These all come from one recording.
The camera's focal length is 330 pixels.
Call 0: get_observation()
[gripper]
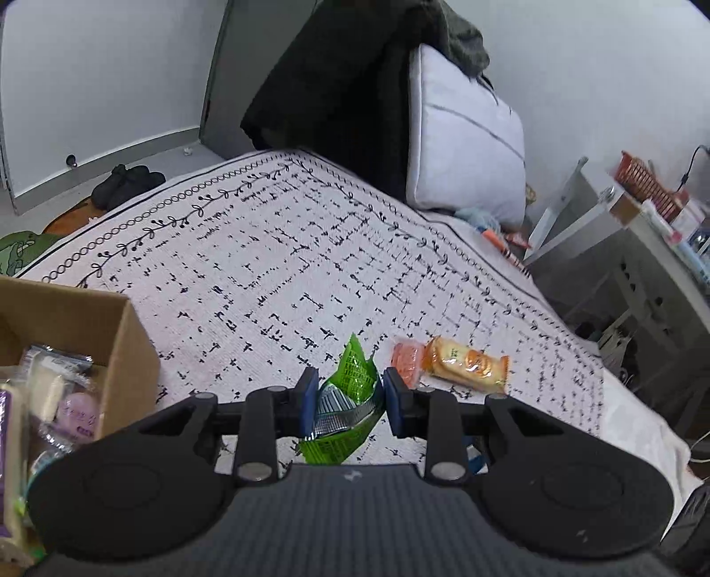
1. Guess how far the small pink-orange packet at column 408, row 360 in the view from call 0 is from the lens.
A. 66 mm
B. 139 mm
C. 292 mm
C
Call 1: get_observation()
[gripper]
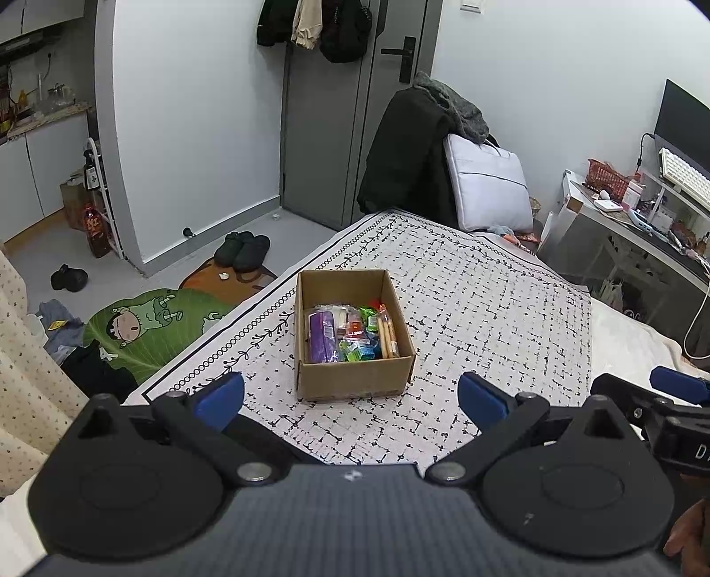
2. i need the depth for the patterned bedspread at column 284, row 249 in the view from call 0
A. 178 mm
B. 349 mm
B
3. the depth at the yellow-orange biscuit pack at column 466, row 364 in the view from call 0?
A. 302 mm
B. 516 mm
A
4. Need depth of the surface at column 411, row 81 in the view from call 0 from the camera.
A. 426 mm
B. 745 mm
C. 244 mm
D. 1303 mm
A
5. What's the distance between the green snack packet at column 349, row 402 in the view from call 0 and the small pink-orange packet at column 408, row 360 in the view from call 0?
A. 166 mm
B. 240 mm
A
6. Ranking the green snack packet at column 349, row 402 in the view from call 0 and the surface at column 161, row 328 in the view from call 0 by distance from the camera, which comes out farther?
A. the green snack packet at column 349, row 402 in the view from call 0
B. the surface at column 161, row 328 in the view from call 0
B
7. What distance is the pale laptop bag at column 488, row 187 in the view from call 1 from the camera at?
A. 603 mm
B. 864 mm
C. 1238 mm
B
